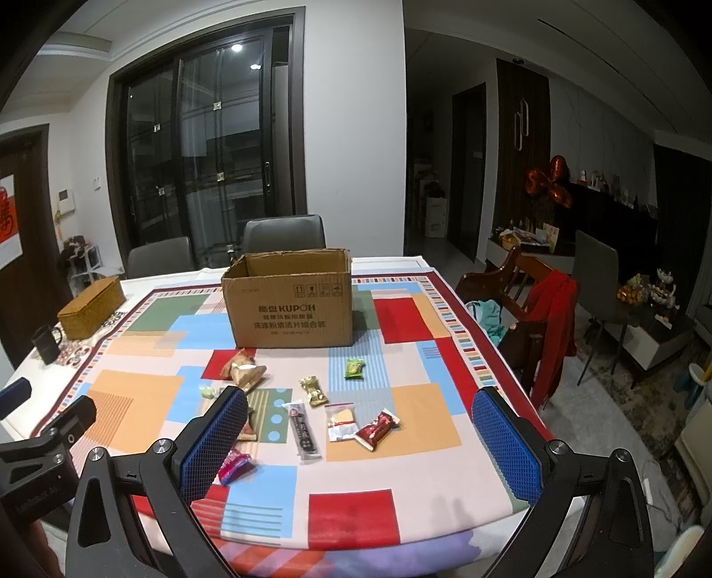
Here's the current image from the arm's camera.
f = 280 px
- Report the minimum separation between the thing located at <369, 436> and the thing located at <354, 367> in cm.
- 9.6 cm
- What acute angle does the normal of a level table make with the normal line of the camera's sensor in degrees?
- 64 degrees
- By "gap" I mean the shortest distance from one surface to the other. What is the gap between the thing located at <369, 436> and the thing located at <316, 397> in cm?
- 7.8 cm
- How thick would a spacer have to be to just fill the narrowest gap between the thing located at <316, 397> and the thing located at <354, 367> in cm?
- 4.8 cm
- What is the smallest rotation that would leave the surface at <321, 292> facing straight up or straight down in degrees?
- 88 degrees
